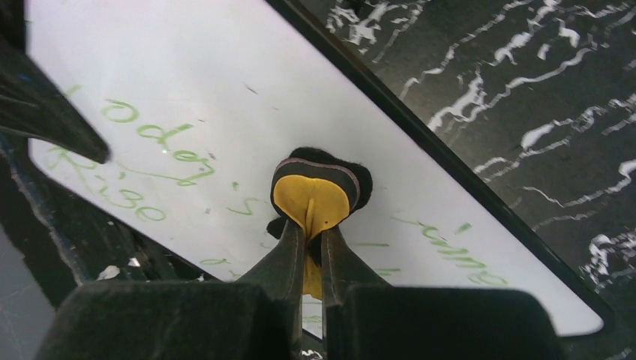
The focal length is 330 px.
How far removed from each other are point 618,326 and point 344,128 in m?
0.300

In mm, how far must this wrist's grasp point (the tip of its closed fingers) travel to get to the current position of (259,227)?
45

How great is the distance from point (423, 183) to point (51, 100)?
0.170 metres

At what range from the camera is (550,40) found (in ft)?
0.806

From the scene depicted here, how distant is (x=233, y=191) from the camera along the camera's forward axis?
0.168 metres

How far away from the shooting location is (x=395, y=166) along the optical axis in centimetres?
12.7

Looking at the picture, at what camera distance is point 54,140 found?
0.165m

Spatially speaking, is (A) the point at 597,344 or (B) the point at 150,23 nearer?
(B) the point at 150,23

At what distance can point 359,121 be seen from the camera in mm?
117

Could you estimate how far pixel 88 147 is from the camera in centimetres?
16.5

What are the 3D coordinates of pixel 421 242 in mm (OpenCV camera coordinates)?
(49, 28, 154)

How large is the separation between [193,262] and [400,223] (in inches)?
6.54

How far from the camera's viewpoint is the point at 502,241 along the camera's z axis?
0.459 feet

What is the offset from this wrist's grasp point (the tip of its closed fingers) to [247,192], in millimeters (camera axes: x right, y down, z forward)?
(-28, -13, 16)

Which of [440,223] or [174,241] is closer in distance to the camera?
[440,223]

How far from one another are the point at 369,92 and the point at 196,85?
68 millimetres

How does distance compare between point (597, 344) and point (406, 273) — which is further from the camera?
point (597, 344)

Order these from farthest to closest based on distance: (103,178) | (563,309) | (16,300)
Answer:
(16,300) > (103,178) > (563,309)

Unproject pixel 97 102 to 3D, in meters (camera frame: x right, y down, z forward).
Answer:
(-0.102, -0.037, 0.149)

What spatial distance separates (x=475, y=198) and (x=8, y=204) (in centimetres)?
45.3

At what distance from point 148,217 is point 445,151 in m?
0.189

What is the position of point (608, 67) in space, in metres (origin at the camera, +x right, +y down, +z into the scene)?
(0.217, -0.087, 0.241)

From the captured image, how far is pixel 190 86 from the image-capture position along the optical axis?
0.128m

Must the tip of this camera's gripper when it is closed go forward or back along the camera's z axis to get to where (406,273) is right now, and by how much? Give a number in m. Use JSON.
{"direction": "forward", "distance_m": 0.026}

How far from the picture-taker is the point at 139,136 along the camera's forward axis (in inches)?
6.22

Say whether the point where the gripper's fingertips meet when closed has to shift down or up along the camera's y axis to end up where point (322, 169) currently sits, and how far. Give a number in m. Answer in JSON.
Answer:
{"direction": "up", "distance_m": 0.023}

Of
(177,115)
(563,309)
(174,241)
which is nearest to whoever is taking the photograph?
(177,115)
